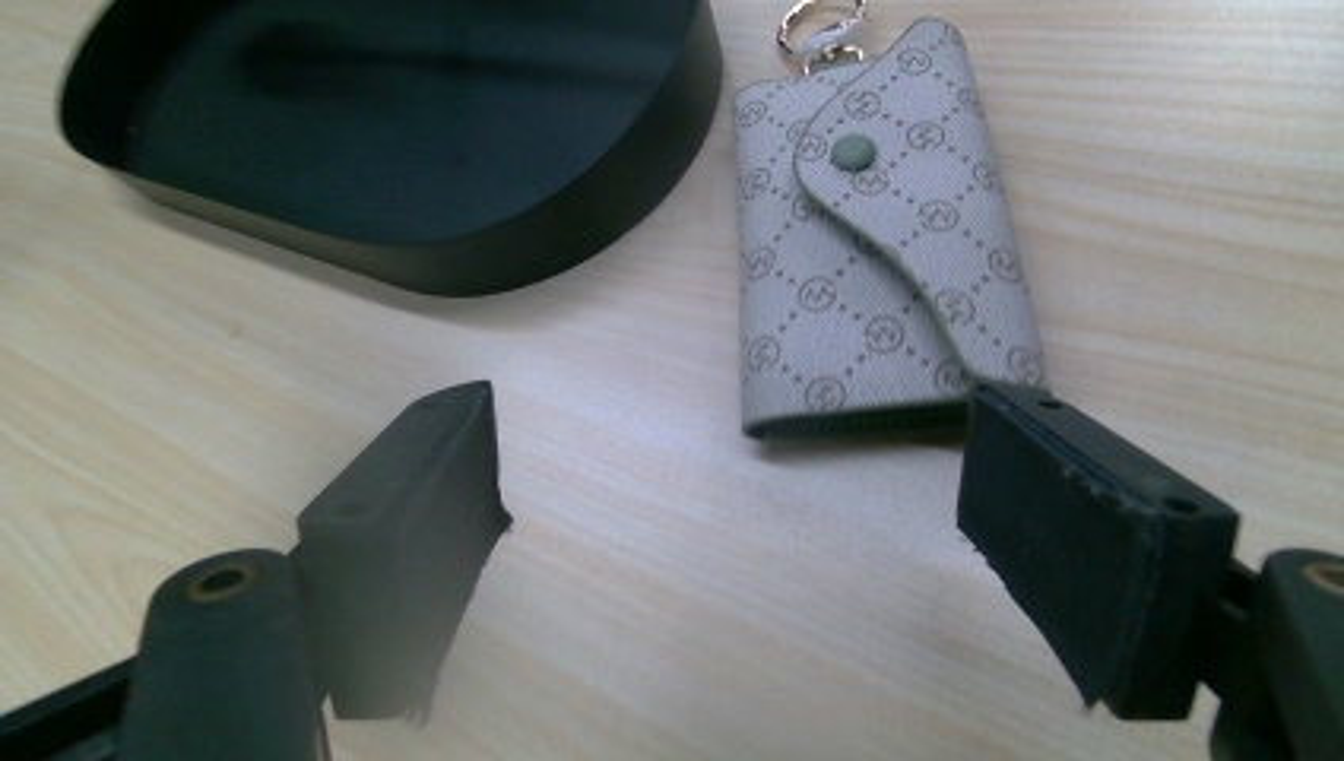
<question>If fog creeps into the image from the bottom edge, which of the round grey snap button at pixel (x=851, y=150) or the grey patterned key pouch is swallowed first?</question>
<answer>the grey patterned key pouch</answer>
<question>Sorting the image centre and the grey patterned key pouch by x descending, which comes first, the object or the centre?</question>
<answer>the object</answer>
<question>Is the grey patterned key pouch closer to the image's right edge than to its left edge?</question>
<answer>yes</answer>
